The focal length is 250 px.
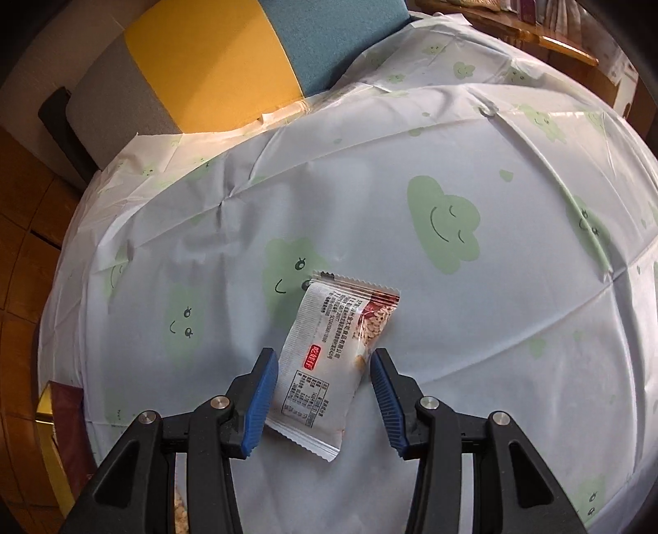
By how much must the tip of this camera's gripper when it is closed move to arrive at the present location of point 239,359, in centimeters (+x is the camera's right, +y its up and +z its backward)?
(-5.1, -0.7, -1.3)

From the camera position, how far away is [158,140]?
0.499 meters

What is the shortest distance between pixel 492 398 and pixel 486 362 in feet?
0.063

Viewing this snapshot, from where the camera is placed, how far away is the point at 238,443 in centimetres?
6.2

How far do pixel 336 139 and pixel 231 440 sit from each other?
0.685 feet

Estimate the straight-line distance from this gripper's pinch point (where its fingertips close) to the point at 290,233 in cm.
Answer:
8.2

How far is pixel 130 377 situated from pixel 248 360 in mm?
129

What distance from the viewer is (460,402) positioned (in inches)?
4.06

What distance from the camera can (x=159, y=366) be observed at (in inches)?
6.18

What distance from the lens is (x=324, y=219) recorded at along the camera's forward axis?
15.8 cm

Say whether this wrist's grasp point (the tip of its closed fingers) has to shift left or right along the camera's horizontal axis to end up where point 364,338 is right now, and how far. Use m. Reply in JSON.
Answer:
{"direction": "right", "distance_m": 0.018}

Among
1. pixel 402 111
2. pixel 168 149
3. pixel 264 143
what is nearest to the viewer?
pixel 402 111

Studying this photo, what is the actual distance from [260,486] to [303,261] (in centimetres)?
14.1

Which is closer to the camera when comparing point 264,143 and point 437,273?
point 437,273

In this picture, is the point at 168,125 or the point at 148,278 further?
the point at 168,125

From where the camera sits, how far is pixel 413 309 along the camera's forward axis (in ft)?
0.414

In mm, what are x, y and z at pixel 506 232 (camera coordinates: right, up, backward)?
(112, 33, -123)

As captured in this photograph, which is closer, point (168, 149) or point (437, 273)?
point (437, 273)

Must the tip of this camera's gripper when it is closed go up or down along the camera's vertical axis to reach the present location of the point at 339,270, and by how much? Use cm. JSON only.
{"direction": "up", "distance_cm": 4.6}

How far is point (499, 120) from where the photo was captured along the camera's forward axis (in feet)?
0.479

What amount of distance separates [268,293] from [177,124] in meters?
0.752

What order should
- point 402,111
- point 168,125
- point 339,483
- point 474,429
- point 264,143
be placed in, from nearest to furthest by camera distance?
point 474,429, point 339,483, point 402,111, point 264,143, point 168,125

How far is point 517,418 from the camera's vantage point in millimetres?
89

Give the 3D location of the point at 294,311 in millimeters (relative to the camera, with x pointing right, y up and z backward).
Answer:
(-17, -14, -144)

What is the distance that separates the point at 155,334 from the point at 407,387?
18.5 cm

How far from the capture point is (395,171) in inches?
6.18

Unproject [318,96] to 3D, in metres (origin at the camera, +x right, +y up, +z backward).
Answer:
(-0.013, 0.509, -0.537)
